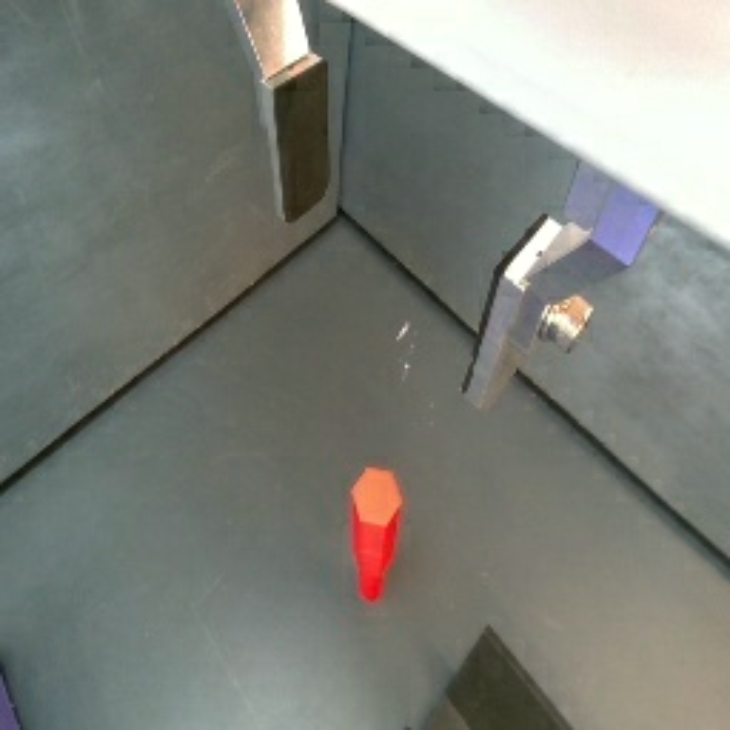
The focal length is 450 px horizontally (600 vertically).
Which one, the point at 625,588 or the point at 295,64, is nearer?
the point at 295,64

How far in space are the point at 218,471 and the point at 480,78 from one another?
284 millimetres

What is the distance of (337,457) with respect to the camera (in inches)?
12.74

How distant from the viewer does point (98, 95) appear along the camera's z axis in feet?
1.060

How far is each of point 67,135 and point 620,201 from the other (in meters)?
0.359

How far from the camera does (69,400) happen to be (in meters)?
0.323

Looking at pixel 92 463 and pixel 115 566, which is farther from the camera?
pixel 92 463

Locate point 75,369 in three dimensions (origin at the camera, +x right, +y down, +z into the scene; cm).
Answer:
(-20.5, 0.1, 32.4)

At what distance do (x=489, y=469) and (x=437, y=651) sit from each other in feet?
0.336

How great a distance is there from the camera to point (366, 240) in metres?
0.431

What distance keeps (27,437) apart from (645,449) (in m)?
0.432

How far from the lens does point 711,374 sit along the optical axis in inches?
11.19

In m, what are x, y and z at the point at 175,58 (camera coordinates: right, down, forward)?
(-0.143, -0.183, 0.349)

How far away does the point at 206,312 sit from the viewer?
1.230ft

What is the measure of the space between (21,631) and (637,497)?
1.326 ft

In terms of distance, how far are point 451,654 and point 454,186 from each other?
0.259 m

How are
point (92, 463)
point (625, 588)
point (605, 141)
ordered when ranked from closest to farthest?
point (605, 141) → point (625, 588) → point (92, 463)

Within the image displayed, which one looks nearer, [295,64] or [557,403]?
[295,64]

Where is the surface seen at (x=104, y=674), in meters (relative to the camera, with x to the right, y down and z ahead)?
(-0.146, 0.133, 0.257)

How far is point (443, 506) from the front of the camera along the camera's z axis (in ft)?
1.006

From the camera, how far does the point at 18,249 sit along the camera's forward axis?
304 millimetres

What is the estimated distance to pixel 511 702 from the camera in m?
0.227

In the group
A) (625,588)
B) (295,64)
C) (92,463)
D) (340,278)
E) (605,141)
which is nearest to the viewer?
(605,141)
